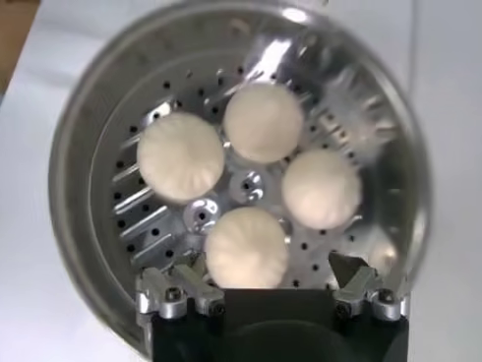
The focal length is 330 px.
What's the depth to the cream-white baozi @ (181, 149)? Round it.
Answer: The depth is 27 cm.
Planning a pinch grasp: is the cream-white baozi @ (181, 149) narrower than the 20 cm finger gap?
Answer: yes
